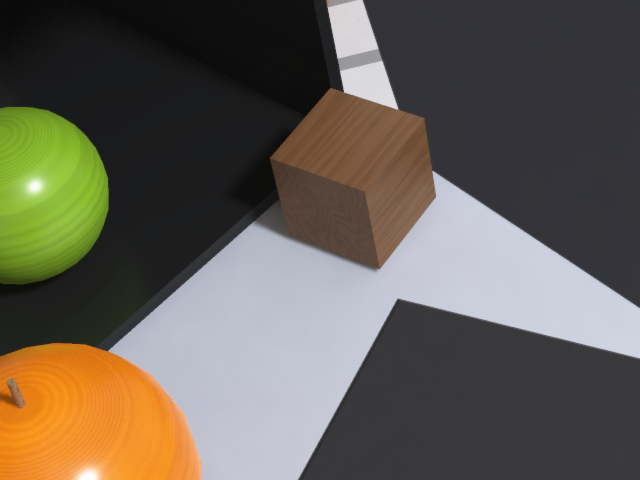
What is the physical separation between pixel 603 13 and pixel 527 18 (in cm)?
7.1

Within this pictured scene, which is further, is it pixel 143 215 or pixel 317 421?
pixel 143 215

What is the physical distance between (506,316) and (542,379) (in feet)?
1.12

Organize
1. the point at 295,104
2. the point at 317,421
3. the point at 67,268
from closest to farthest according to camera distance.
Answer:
the point at 317,421, the point at 67,268, the point at 295,104

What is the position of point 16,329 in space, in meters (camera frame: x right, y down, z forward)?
(-0.103, 0.030, 0.611)

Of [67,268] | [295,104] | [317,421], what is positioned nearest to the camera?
[317,421]

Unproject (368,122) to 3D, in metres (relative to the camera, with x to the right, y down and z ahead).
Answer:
(0.016, -0.040, 0.607)

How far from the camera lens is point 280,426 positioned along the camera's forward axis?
0.57 m

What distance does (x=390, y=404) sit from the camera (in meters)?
0.25

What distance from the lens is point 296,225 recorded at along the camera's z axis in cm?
62.2

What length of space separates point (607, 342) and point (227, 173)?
0.15 m

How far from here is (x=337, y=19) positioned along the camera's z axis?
70.6cm

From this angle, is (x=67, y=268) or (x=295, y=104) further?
(x=295, y=104)

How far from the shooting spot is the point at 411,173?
60.9 cm

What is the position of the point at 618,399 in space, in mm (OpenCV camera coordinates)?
(41, 22, 246)

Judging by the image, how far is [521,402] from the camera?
0.25 meters

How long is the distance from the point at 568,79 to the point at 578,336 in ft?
3.53

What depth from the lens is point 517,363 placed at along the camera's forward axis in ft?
0.83

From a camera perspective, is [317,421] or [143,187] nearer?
[317,421]

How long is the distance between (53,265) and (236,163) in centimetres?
8.5

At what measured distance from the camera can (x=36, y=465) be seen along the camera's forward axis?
19.05 inches

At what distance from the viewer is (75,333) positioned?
0.60m

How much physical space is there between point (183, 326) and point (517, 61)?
109.2 cm
